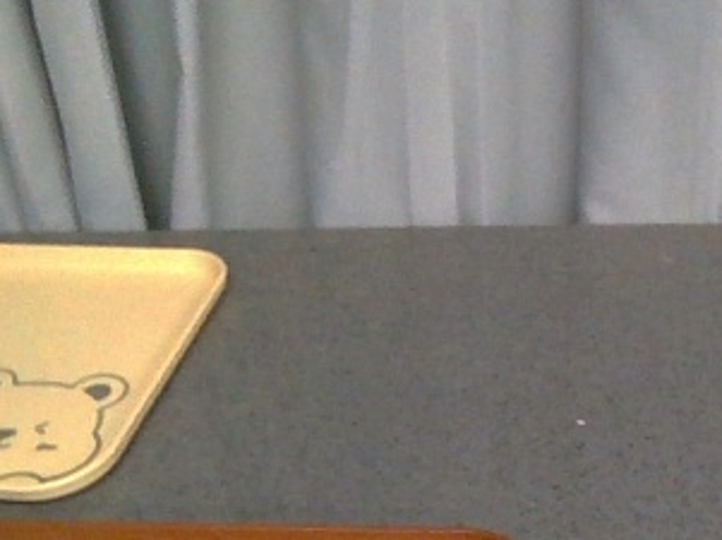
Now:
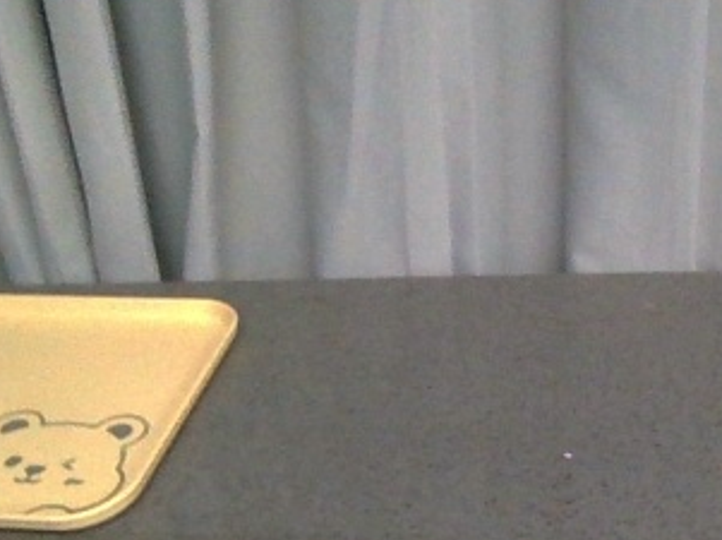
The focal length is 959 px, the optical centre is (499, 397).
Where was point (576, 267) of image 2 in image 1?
[590, 217]
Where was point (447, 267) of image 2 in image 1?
[452, 216]
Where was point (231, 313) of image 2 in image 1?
[219, 264]
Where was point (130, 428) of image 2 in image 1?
[109, 388]
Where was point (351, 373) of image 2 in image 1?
[348, 330]
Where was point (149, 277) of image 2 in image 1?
[133, 224]
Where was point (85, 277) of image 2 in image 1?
[65, 224]
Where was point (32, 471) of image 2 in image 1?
[1, 435]
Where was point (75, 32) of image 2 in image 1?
out of view
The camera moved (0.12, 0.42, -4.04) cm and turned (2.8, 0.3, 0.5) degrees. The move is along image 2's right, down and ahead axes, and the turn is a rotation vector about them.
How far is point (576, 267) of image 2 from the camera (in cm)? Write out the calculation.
Match in image 1: (590, 217)
Lens distortion: small
With the camera's turn undone = (590, 217) rotated by (-2.8, -0.3, -0.5) degrees = (583, 264)
Disparity in x = 583 − 576 = 7 px, too small to triangulate
Depth ≈ 70.4 cm
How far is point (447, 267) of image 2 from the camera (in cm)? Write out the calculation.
Match in image 1: (452, 216)
Lens distortion: small
With the camera's turn undone = (452, 216) rotated by (-2.8, -0.3, -0.5) degrees = (446, 265)
Disparity in y = 265 − 267 = -2 px, too small to triangulate
Depth ≈ 70.4 cm
